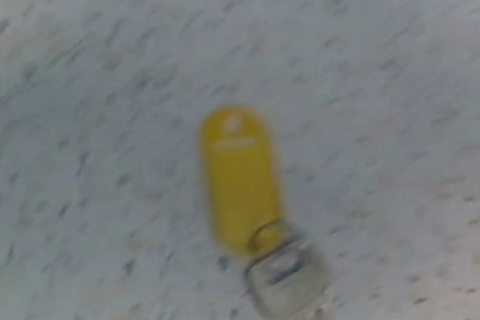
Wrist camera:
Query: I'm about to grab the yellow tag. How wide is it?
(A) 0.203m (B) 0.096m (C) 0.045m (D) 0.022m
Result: (D) 0.022m
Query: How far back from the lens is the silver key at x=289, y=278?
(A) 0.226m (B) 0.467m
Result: (A) 0.226m
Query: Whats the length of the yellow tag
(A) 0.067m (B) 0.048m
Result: (B) 0.048m
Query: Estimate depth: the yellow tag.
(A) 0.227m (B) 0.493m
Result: (A) 0.227m
